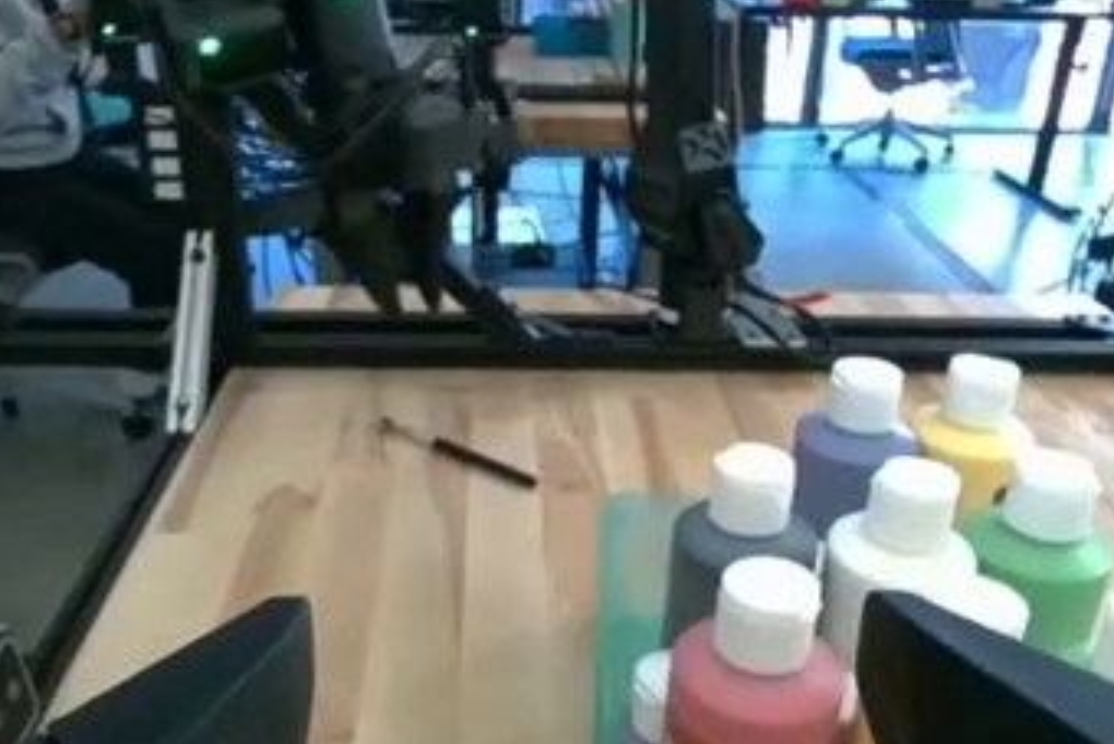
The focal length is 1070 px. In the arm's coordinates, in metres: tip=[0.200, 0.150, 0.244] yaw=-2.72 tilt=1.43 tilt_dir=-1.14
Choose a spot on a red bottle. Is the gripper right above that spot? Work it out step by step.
Red bottle: at (755, 666)
Where the gripper would land: below the picture
Error right in the picture ≈ 0.049 m
Error up in the picture ≈ 0.143 m
Picture right, in the arm's axes = (cos(yaw), sin(yaw)) = (cos(-2.72), sin(-2.72)) = (-0.912, -0.409)
Picture up, in the arm's axes = (-sin(yaw), cos(yaw)) = (0.409, -0.912)
Move = error right × picture right + error up × picture up = 0.049 × (-0.912, -0.409) + 0.143 × (0.409, -0.912) = (0.014, -0.150) m
Target = tip + move = (0.200, 0.150) + (0.014, -0.150) = (0.214, 0.000) m
Distance to move = √(0.014² + (-0.150)²) = 0.151 m
Lined up (within 0.02 m)? 0.151 ≥ 0.02, so no
